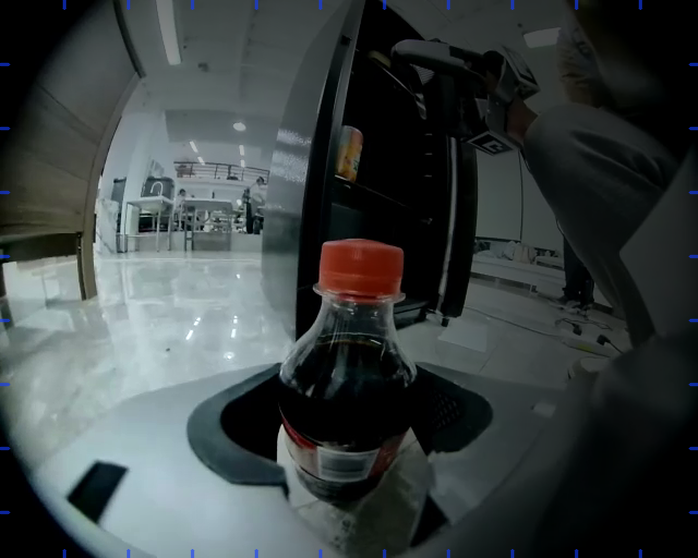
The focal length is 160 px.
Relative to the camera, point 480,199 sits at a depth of 8.7 ft.
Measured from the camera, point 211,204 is 5.8 ft away.
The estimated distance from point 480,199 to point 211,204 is 15.5 ft.
